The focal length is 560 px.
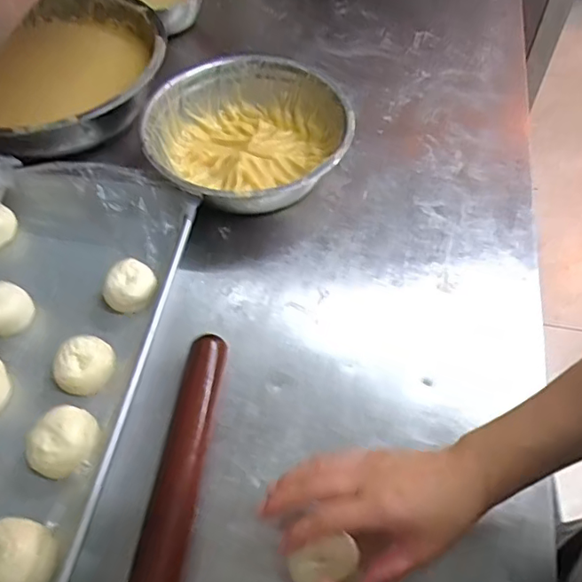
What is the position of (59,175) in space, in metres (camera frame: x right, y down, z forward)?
(-0.269, -0.135, 0.653)

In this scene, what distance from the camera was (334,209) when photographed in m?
0.697

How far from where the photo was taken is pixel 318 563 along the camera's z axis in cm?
42.8

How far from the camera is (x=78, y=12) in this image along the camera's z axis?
857 millimetres

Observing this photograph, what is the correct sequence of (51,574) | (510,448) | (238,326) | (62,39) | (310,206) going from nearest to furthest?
1. (510,448)
2. (51,574)
3. (238,326)
4. (310,206)
5. (62,39)

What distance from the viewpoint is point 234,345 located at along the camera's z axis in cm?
58.8

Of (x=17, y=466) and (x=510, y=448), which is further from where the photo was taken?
(x=17, y=466)

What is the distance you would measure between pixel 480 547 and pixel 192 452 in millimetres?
266

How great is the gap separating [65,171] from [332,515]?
489mm

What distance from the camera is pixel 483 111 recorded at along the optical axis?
2.608 ft

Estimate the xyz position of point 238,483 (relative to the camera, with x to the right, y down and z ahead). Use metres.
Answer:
(-0.048, 0.174, 0.504)

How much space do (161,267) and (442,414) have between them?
349 millimetres

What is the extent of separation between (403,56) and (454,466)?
2.279 feet

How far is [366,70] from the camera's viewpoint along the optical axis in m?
0.858

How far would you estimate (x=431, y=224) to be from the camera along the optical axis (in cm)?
67.9

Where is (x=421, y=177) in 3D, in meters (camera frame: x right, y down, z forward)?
(0.168, -0.145, 0.719)

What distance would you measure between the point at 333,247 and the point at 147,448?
0.303 m

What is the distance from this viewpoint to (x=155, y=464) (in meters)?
0.528

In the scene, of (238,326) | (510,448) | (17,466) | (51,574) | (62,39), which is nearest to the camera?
(510,448)

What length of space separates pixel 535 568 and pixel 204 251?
45.5 cm

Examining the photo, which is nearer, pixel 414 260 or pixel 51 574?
pixel 51 574

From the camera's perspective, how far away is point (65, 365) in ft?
1.739

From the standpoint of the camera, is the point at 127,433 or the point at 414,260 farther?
the point at 414,260
